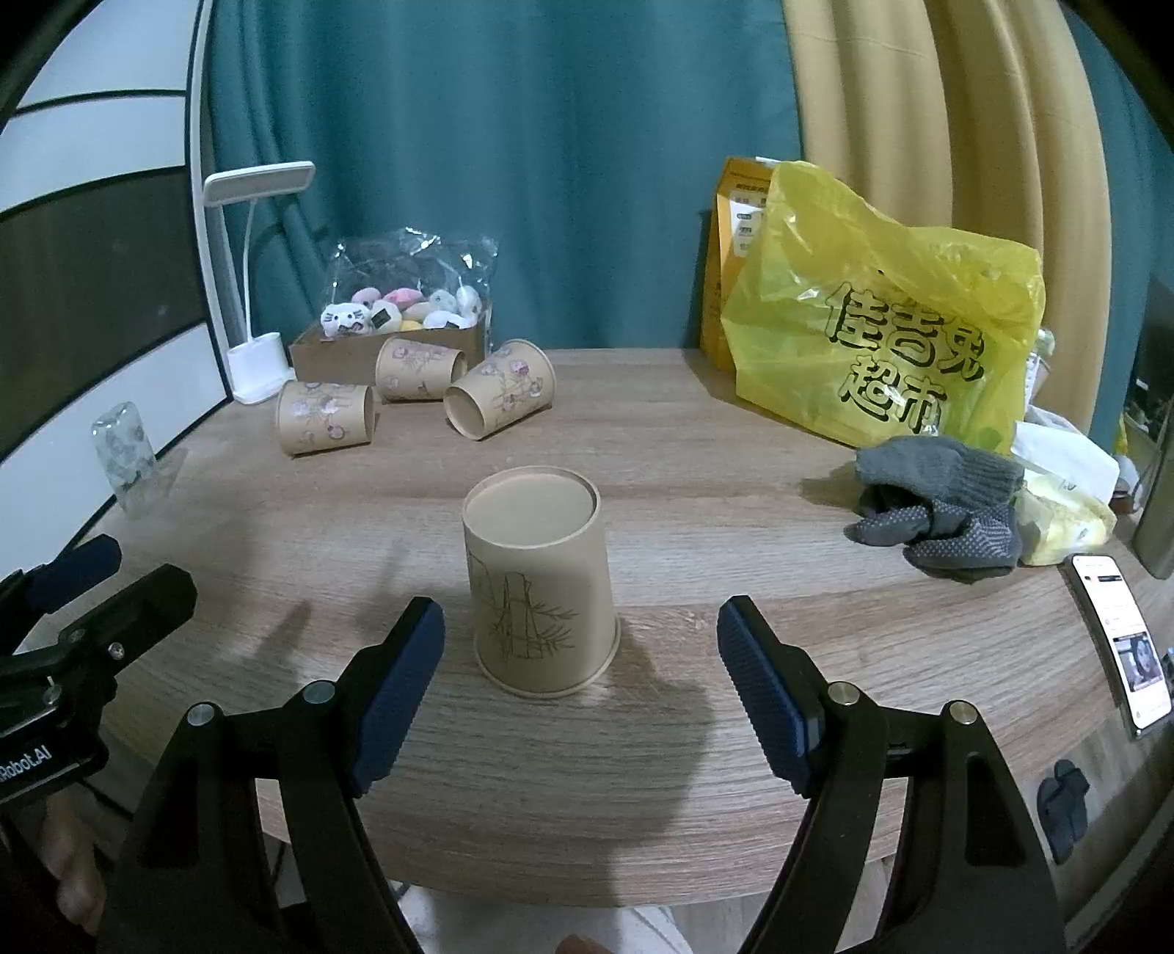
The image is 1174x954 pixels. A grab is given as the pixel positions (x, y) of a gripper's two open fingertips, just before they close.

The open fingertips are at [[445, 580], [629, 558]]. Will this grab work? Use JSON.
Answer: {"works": true}

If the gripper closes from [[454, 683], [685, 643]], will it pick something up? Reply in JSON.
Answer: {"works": false, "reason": "misses"}

